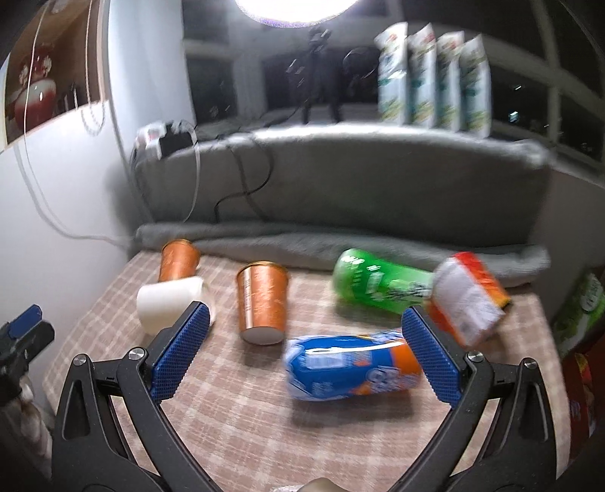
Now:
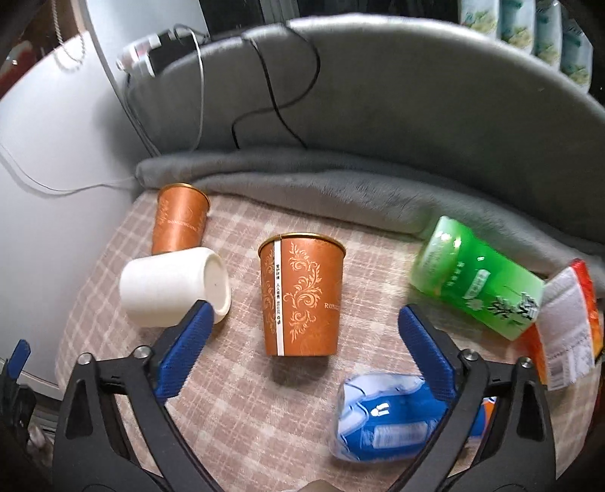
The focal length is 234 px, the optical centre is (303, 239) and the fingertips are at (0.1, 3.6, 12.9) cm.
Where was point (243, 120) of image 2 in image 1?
[224, 201]
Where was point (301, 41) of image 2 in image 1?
[261, 149]
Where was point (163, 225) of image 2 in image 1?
[168, 265]
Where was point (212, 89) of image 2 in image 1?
[204, 177]
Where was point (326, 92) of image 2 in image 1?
[277, 182]
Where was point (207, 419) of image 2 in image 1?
[194, 398]
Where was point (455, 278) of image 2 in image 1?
[356, 281]
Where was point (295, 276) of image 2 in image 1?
[258, 284]
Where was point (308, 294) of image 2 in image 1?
[266, 293]
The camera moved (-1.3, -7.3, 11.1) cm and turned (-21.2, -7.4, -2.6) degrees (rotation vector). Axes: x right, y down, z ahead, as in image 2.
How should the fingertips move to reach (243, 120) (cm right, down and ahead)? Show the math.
Match in image 1: (224, 201)
Lens distortion: too large to triangulate
Estimated depth: about 25.5 cm
Right of the camera: about -7.4 cm
Down from the camera: about -14.7 cm
From the fingertips = (right, down, depth) - fingertips = (-7.4, -14.7, 25.5) - (0.1, 3.6, 12.9) = (-7.5, -18.3, 12.6) cm
Would the fingertips close on that exact spot? no
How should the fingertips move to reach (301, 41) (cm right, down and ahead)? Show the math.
Match in image 1: (261, 149)
Lens distortion: too large to triangulate
Estimated depth: about 15.1 cm
Right of the camera: about -0.2 cm
Down from the camera: about -17.5 cm
From the fingertips = (right, down, depth) - fingertips = (-0.2, -17.5, 15.1) - (0.1, 3.6, 12.9) = (-0.3, -21.1, 2.2) cm
Would the fingertips close on that exact spot? no
